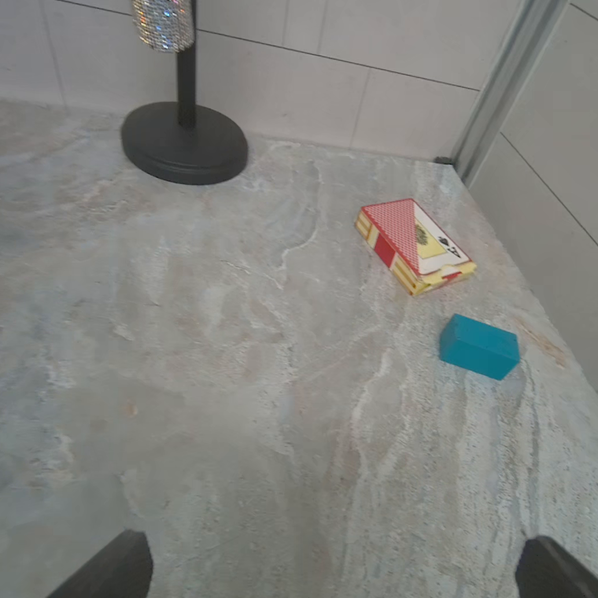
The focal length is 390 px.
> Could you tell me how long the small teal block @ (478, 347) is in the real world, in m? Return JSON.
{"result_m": 0.058}
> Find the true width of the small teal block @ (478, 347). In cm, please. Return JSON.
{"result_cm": 3.5}
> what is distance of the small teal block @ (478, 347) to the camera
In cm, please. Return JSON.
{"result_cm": 28.8}
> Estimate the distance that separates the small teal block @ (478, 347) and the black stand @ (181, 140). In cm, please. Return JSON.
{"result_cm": 32.4}
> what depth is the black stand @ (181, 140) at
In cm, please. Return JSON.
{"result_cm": 37.5}
